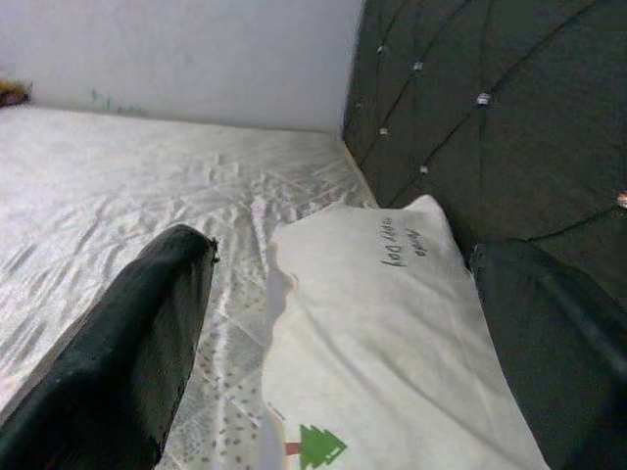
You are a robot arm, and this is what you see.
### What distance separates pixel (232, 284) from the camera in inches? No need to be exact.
28 inches.

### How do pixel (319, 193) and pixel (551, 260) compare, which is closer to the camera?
Pixel (551, 260).

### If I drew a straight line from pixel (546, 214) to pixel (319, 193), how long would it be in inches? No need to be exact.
25 inches.

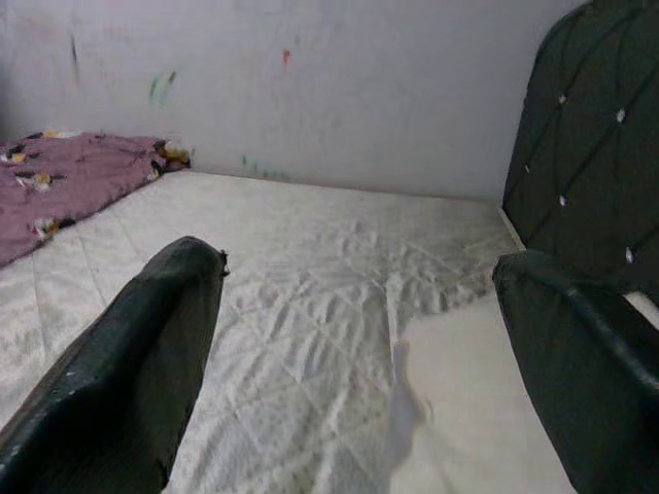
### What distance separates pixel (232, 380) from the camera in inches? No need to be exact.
23 inches.

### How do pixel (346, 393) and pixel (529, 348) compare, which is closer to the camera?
Pixel (529, 348).

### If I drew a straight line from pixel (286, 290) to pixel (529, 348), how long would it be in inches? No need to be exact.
28 inches.

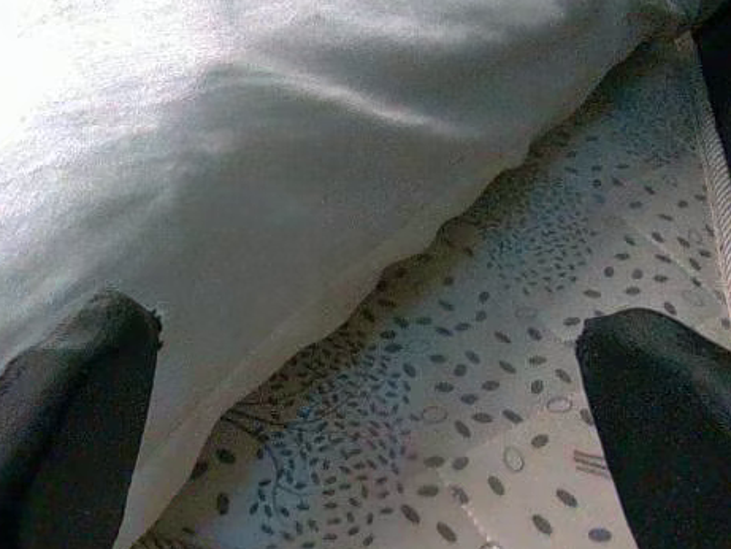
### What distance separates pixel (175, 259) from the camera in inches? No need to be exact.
6 inches.

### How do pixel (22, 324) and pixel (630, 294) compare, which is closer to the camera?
Pixel (22, 324).

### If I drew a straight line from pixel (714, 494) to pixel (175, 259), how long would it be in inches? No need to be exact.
5 inches.

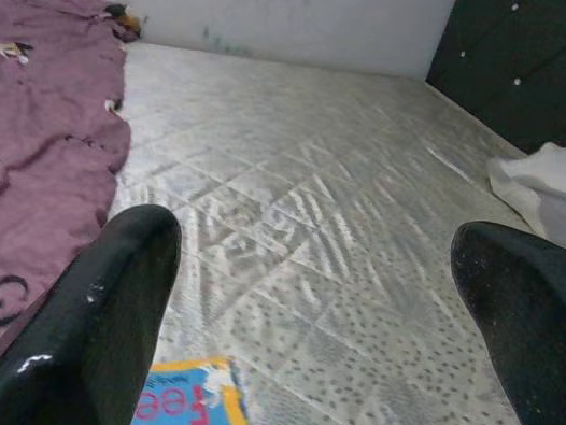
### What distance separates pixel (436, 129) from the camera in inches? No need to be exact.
51 inches.

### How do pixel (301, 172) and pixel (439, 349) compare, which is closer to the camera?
Pixel (439, 349).

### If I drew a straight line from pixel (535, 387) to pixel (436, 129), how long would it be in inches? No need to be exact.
52 inches.

